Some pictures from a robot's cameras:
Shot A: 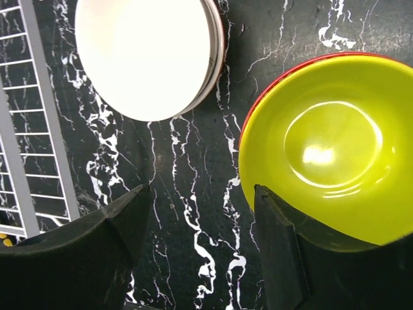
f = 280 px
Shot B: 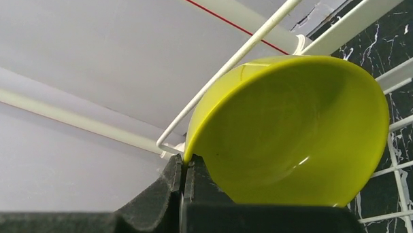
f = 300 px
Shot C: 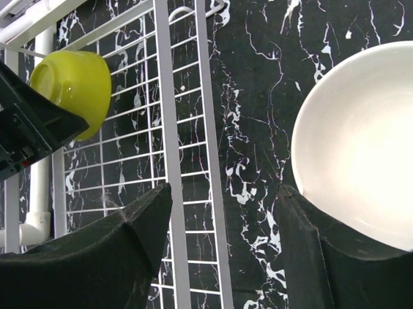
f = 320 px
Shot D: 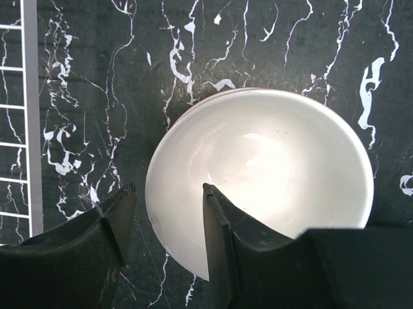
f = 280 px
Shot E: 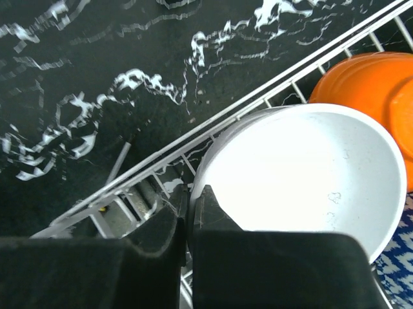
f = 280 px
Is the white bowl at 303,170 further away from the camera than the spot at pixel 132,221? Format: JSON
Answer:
{"value": false}
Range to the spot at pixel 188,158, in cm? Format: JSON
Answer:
{"value_cm": 26.3}
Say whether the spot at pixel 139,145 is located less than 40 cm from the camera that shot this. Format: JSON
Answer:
{"value": true}
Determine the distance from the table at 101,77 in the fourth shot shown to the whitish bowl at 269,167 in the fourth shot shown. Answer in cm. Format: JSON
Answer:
{"value_cm": 14.8}
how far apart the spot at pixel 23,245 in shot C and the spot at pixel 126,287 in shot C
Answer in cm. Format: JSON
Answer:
{"value_cm": 49.6}
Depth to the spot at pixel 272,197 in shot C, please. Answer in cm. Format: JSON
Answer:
{"value_cm": 29.3}
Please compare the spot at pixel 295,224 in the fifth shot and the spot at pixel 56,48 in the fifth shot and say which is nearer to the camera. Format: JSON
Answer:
{"value": "spot at pixel 295,224 in the fifth shot"}
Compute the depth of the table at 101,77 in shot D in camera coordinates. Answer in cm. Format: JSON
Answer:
{"value_cm": 21.9}
